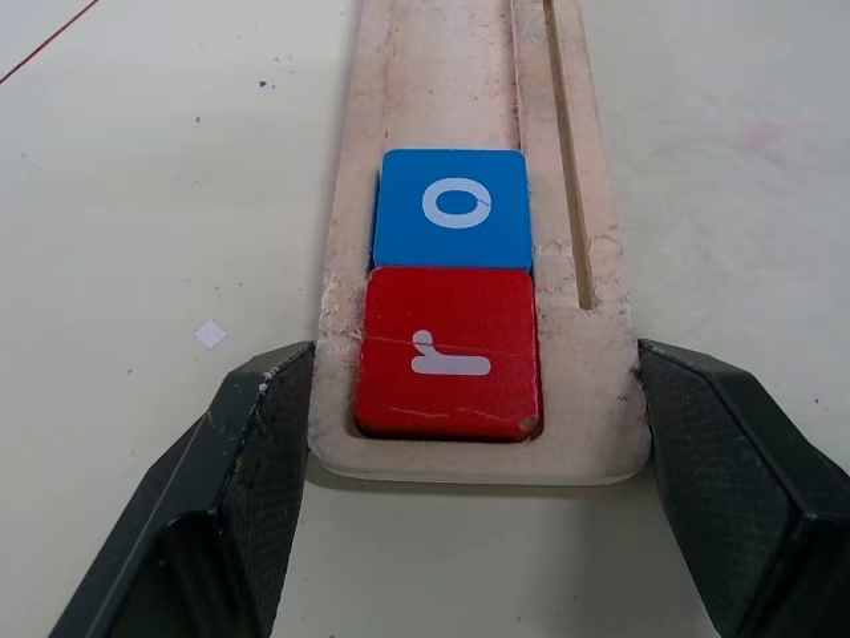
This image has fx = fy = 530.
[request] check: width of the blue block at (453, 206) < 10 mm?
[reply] No.
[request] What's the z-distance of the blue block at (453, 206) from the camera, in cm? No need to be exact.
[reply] 11 cm.
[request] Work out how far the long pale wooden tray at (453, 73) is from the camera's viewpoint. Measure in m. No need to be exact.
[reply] 0.14 m.
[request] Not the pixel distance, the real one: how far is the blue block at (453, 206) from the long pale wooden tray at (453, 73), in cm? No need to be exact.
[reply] 5 cm.
